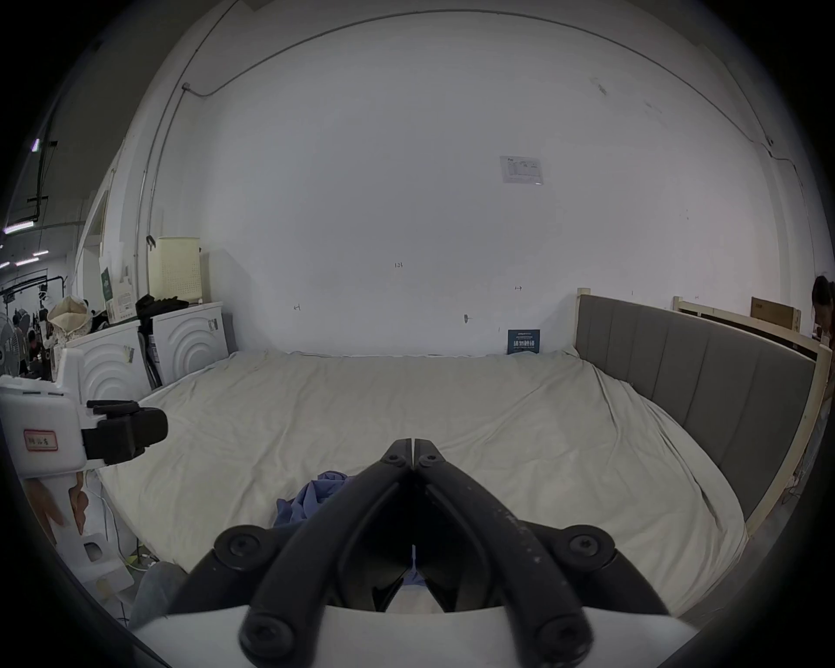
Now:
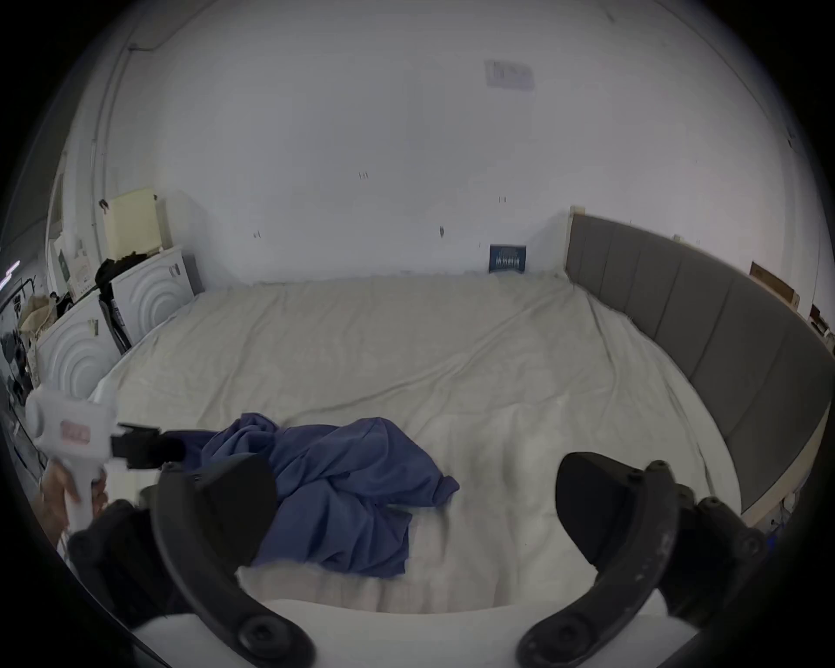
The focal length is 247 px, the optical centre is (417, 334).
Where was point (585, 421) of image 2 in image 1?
[592, 469]
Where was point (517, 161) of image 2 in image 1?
[530, 252]
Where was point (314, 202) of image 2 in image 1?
[353, 286]
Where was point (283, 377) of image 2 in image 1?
[337, 438]
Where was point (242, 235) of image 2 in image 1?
[283, 305]
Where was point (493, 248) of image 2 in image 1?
[511, 332]
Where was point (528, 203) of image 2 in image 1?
[540, 290]
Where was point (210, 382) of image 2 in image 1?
[262, 434]
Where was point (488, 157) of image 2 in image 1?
[505, 251]
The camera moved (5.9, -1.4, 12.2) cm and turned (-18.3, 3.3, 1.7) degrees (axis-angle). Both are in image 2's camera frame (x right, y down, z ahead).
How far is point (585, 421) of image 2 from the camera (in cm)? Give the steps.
Match in image 1: (592, 469)
Lens distortion: too large to triangulate
Depth ~ 33.8 cm
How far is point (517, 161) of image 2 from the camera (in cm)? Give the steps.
Match in image 1: (530, 252)
Lens distortion: too large to triangulate
Depth ~ 84.0 cm
